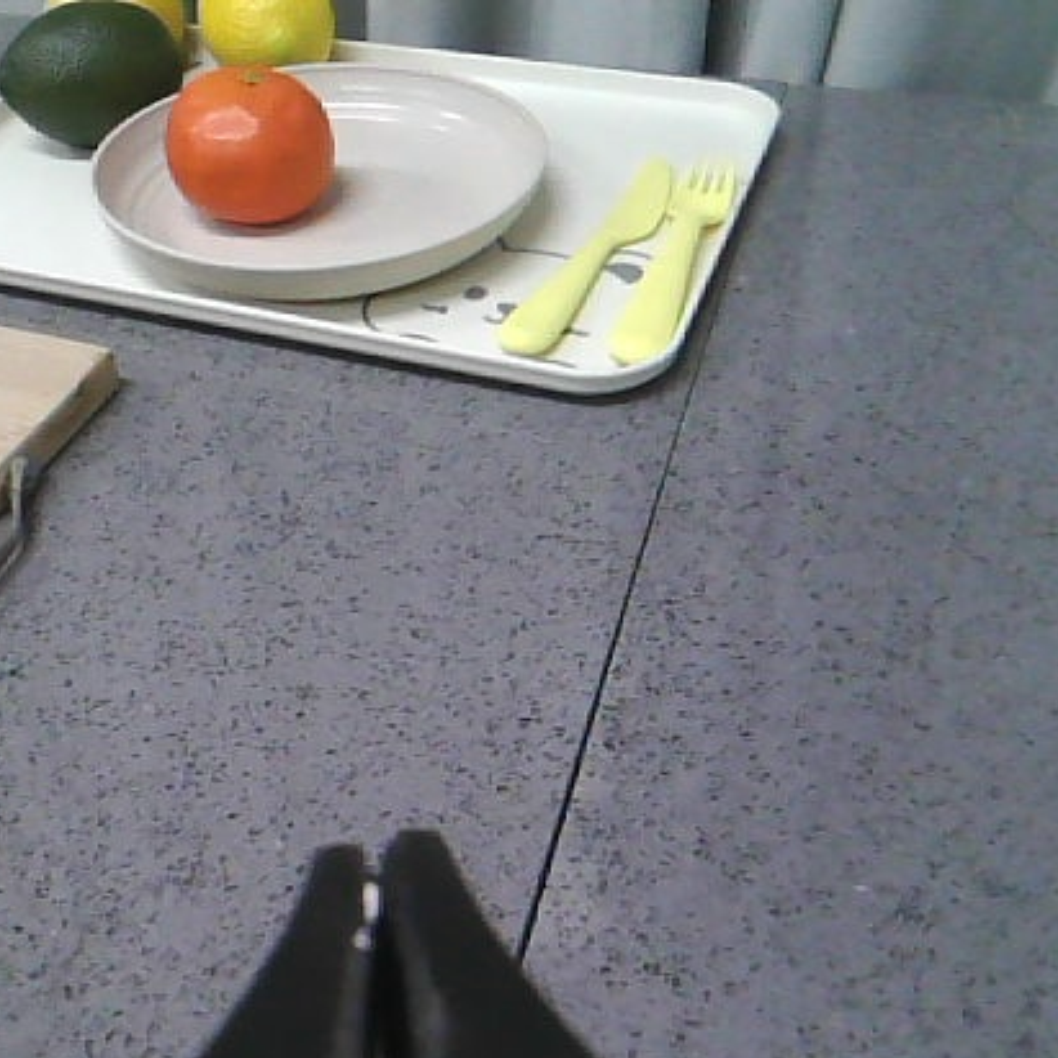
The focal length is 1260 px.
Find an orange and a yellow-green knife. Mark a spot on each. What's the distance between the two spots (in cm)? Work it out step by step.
Orange: pixel (250, 129), depth ≈ 51.5 cm
Yellow-green knife: pixel (541, 320), depth ≈ 48.3 cm
Offset in the image plane ≈ 14.1 cm
Depth offset = 51.5 - 48.3 = 3.2 cm
Total distance = sqrt(offset in the image plane^2 + depth offset^2) = sqrt(14.1^2 + 3.2^2) = 14.5 cm
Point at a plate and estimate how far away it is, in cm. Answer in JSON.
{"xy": [438, 160], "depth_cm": 59.6}
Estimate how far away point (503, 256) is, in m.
0.533
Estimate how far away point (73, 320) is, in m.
0.518
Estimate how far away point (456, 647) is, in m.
0.374
